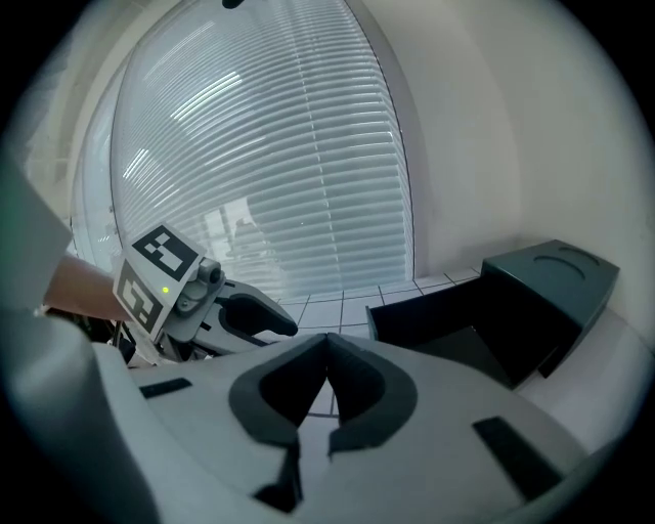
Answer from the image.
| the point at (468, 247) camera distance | 9.6 in |
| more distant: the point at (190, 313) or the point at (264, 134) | The point at (264, 134) |
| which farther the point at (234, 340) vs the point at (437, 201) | The point at (437, 201) |
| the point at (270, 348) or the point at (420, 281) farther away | The point at (420, 281) |
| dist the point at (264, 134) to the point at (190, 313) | 13.2 in |
